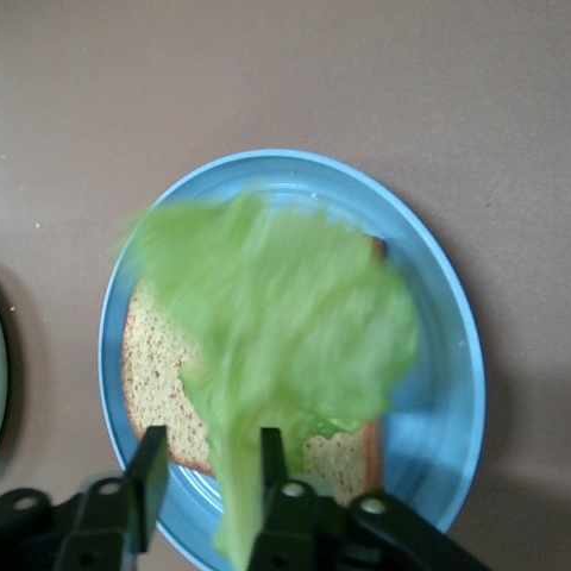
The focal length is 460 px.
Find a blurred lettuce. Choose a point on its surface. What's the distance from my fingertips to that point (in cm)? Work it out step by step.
Where the fingertips would meet: pixel (214, 455), depth: about 16.4 cm
Blurred lettuce: pixel (276, 297), depth: about 18.5 cm
Ahead = object depth - fingertip depth = 18.5 - 16.4 = 2.1 cm
Right of the fingertips: about 2.4 cm
Down from the fingertips: about -5.6 cm
Distance = sqrt(ahead^2 + right^2 + down^2) = sqrt(2.1^2 + 2.4^2 + (-5.6)^2) = 6.4 cm
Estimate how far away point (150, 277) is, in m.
0.225
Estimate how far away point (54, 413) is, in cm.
33.6
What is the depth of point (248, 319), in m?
0.189
